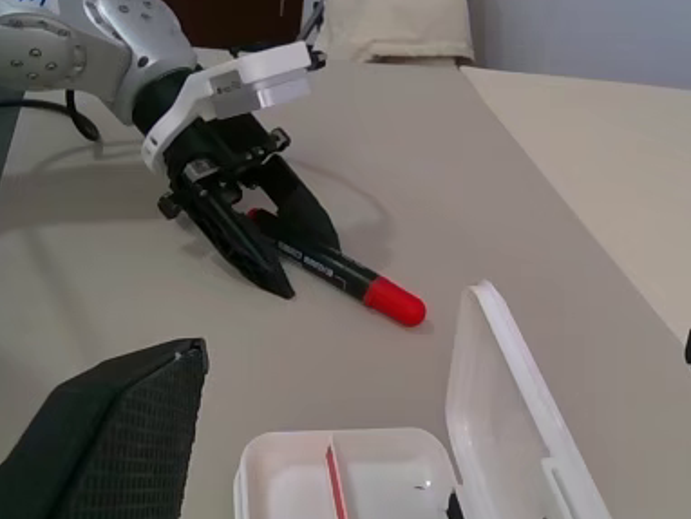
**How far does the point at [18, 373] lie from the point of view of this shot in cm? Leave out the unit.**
32.5

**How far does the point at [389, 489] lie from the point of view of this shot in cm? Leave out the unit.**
29.3

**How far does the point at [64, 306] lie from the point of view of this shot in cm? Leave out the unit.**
36.2

